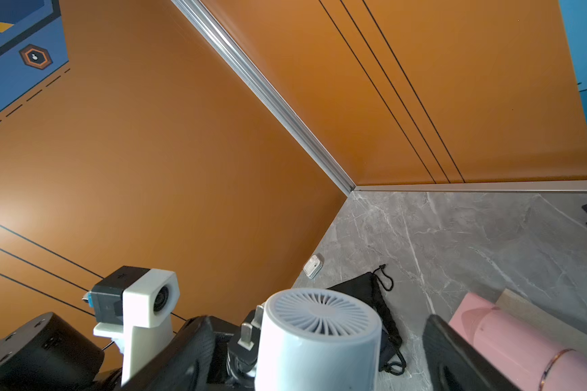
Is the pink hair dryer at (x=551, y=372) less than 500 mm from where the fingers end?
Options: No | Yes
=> Yes
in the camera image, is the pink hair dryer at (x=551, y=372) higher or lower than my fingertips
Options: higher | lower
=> lower
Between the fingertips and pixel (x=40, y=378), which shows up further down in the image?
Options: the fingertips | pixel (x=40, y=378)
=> pixel (x=40, y=378)
